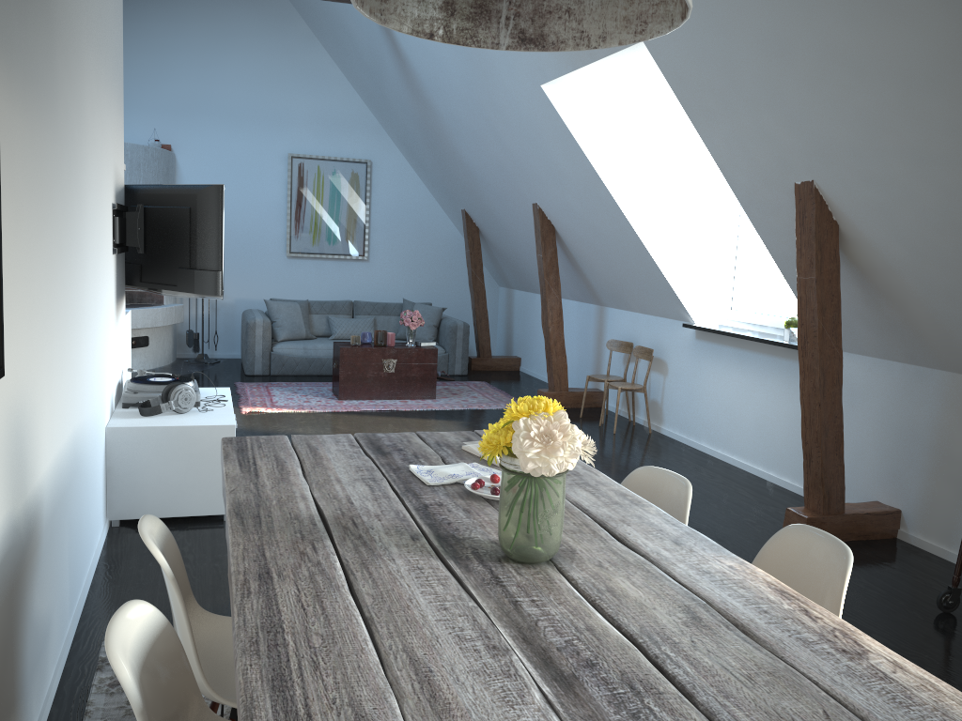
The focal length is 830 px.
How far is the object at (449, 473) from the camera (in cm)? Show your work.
Opposite edges: (414, 474), (480, 472)
Actual span ≈ 19.8 cm
Span in pixels = √((480 - 414)² + (474 - 472)²) = 66 px
Distance = focal length × actual span / span in pixels = 830 × 19.8 / 66 = 249.0 cm
